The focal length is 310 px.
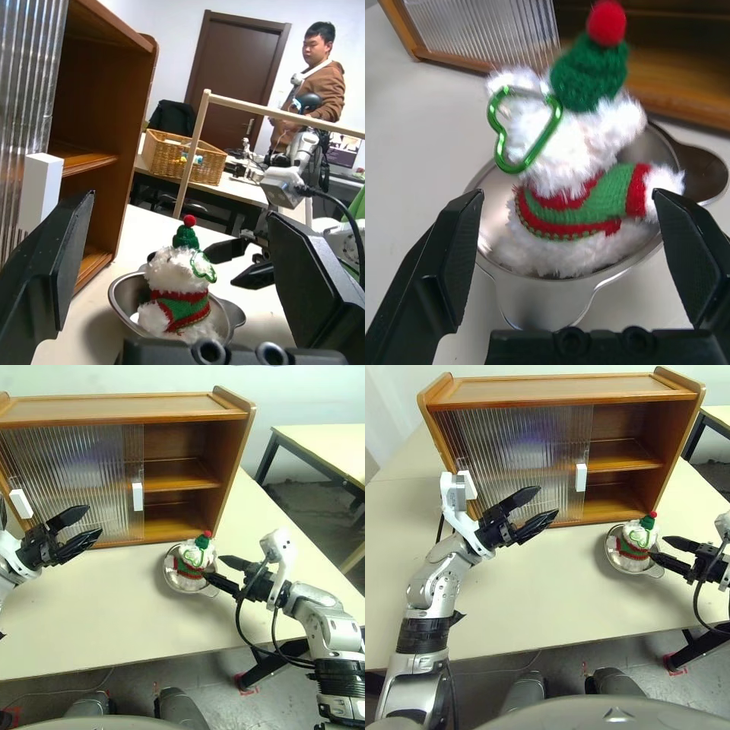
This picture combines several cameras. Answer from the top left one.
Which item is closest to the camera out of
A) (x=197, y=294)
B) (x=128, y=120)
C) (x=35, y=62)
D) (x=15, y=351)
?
(x=15, y=351)

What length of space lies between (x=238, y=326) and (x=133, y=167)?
9.95 inches

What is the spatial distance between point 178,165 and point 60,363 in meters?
0.881

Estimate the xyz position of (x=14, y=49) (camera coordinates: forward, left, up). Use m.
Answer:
(0.181, 0.101, 0.081)

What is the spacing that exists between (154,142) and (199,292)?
0.831 meters

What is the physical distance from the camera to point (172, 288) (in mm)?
332

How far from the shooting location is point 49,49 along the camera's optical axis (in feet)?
0.696

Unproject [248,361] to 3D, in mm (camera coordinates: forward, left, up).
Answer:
(57, -12, -33)

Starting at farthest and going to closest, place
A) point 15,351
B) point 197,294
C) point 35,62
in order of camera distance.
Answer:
point 197,294
point 35,62
point 15,351

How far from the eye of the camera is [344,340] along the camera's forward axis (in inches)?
2.94

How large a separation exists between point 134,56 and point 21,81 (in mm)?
221

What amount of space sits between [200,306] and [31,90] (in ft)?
0.897

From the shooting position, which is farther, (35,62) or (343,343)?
(35,62)

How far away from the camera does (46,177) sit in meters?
0.216

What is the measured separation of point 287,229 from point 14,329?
7.8 centimetres

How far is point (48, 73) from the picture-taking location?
217mm

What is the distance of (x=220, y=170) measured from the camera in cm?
116.1

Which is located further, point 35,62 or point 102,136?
point 102,136

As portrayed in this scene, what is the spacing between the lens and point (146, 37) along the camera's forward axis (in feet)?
1.203

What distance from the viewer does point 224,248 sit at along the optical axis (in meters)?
0.443

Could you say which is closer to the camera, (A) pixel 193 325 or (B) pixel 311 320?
(B) pixel 311 320

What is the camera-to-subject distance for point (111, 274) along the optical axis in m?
0.450

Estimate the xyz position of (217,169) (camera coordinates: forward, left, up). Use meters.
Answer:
(1.157, -0.129, 0.049)
